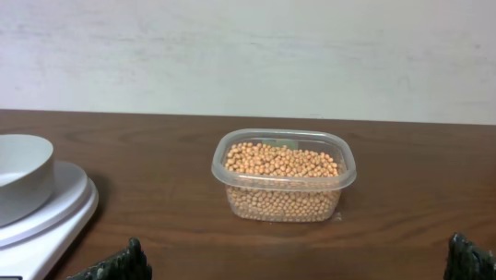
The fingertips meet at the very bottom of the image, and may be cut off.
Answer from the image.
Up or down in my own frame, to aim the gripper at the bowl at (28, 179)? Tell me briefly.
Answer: You'd move down.
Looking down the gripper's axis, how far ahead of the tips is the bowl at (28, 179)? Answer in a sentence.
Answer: The gripper's remaining advance to be level with the bowl at (28, 179) is 161 mm.
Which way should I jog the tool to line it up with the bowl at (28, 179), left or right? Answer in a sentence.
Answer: For alignment with the bowl at (28, 179), the direction of travel is left.
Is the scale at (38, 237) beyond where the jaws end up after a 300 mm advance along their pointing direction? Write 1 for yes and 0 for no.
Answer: 0
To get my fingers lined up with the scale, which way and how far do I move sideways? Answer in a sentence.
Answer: The left/right gap between the gripper fingers and the scale measures 240 mm left.
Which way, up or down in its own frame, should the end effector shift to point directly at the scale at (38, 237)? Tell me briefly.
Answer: Go down.
